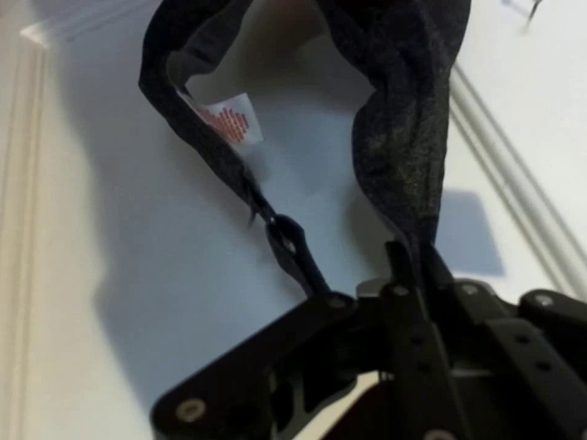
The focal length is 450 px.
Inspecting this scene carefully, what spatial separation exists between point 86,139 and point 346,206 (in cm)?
19.9

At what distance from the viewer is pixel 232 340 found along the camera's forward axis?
0.243 m

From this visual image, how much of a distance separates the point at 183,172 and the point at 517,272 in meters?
0.210

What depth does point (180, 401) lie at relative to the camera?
88mm

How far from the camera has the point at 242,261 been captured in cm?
26.1

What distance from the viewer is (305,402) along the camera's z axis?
0.109 meters

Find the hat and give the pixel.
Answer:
(408, 134)

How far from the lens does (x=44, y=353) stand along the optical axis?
274 millimetres

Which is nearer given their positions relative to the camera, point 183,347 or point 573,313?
point 573,313

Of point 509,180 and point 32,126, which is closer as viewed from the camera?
point 509,180

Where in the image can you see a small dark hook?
[534, 10]

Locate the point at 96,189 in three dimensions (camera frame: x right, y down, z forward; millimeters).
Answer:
(-132, -21, 313)

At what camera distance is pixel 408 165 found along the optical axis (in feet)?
0.546

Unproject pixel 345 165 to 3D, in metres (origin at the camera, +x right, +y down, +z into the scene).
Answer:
(0.032, -0.033, 0.271)

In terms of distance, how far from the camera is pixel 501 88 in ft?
0.871

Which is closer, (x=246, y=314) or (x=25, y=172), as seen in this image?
(x=246, y=314)

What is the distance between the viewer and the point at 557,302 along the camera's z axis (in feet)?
0.371

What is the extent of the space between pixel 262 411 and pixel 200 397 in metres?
0.012
